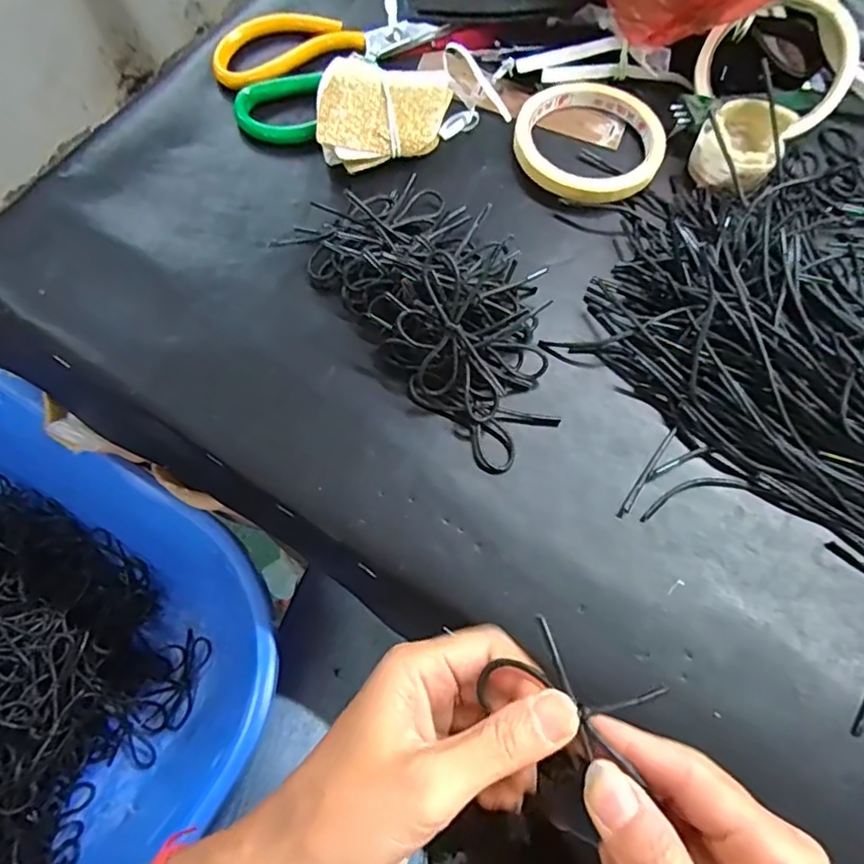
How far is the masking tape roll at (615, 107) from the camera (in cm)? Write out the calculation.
Endpoints: (512, 143), (666, 143)
True size ≈ 9.9 cm
Apparent size = 666 - 512 = 154 px
Focal length ≈ 590 px
Depth = focal length · true size / apparent size = 590 · 9.9 / 154 = 37.9 cm
